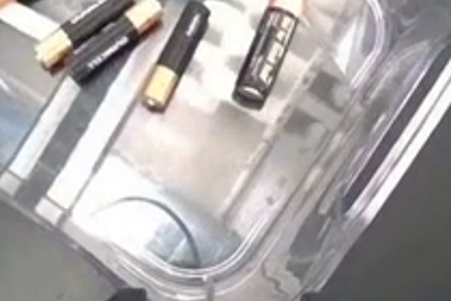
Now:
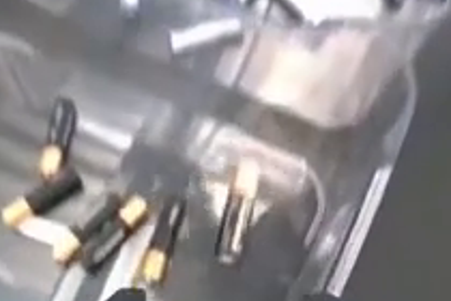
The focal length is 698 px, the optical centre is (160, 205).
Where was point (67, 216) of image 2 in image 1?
[60, 7]
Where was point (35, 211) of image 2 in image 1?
out of view
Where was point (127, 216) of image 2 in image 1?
[136, 18]
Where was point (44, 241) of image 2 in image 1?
[27, 34]
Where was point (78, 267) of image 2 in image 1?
[68, 75]
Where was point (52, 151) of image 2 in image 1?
out of view
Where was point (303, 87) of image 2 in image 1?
out of view
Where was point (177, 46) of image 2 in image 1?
out of view
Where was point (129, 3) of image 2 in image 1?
out of view
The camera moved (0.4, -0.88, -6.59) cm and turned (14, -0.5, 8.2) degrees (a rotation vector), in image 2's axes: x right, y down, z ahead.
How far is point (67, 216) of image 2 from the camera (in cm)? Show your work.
In image 1: (60, 7)
Lens distortion: small
Corrected for the turn = (60, 7) rotated by (-14, 0.5, -8.2) degrees = (55, 197)
Parallax in y = 197 − 216 = -19 px
Pixels from centre = 197 − 205 = -8 px
Depth = (focal length × move down − pixels from centre × move ahead) ÷ parallax = (698 × (-0.88) − (-8) × (-6.59)) ÷ (-19) = (-614.24 − 52.72) ÷ (-19) = -666.96 ÷ (-19) = 35.1 cm
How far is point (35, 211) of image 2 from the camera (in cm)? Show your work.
In image 1: out of view, so can't triangulate
Depth ≈ 35.7 cm
